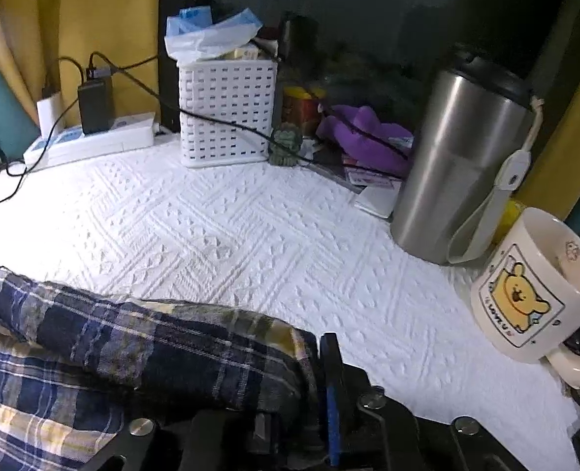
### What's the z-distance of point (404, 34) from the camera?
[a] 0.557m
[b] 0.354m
[b]

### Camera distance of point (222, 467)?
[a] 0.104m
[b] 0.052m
[b]

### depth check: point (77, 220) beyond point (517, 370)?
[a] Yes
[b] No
[a]

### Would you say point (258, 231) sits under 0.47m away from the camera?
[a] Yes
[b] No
[a]

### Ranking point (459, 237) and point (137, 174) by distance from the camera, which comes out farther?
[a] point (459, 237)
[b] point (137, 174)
[b]

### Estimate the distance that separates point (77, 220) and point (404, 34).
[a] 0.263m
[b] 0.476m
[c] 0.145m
[b]

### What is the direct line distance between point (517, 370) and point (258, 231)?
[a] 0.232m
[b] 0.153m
[a]

